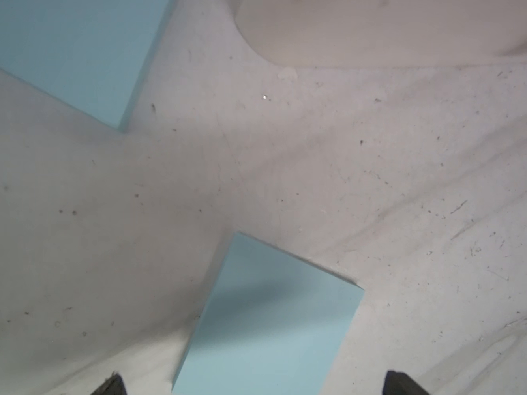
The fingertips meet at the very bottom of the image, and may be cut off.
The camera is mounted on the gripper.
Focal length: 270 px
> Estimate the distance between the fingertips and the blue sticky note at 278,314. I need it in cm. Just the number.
4.4
